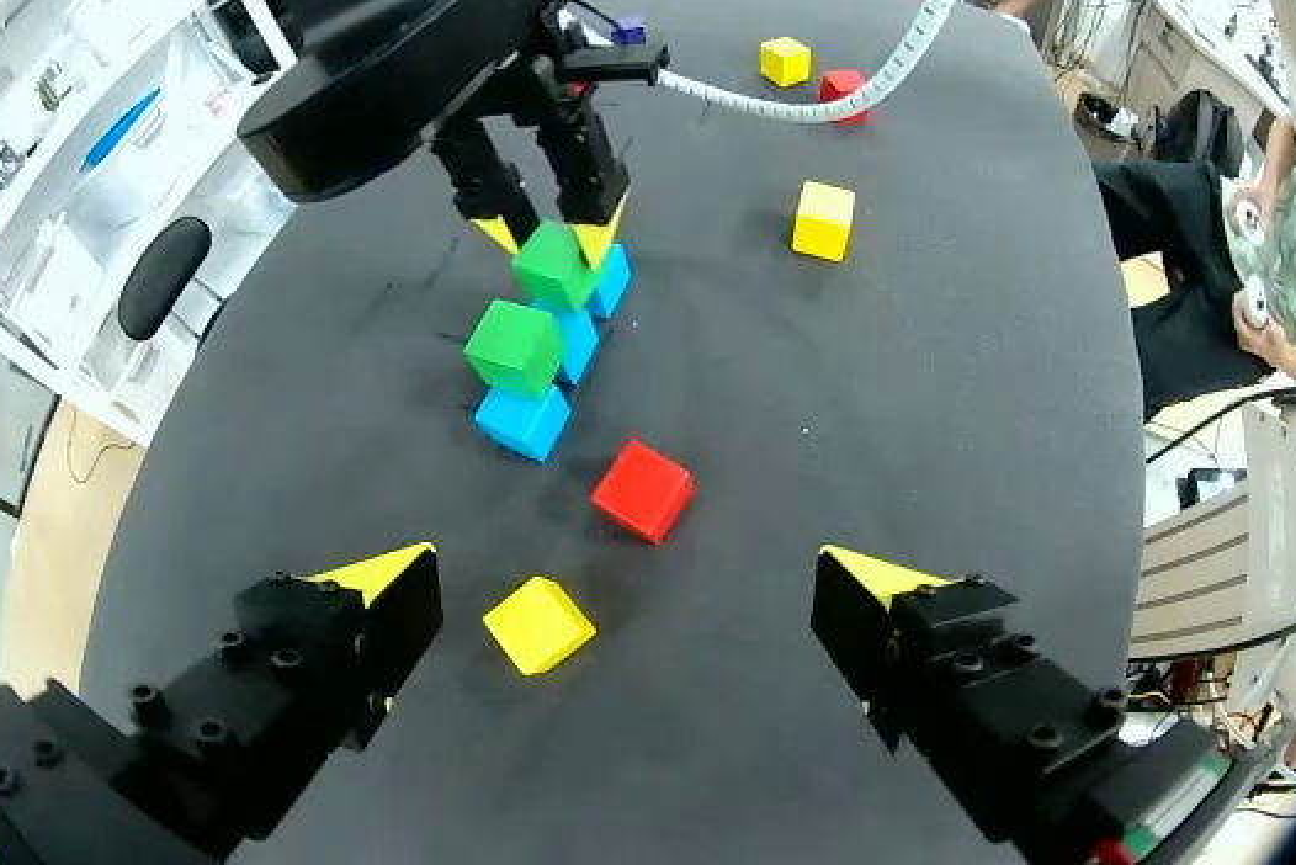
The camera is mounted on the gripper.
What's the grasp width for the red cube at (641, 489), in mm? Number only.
33
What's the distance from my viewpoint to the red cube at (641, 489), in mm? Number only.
206
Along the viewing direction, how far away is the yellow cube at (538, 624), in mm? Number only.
183
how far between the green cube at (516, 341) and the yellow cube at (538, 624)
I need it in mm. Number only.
117
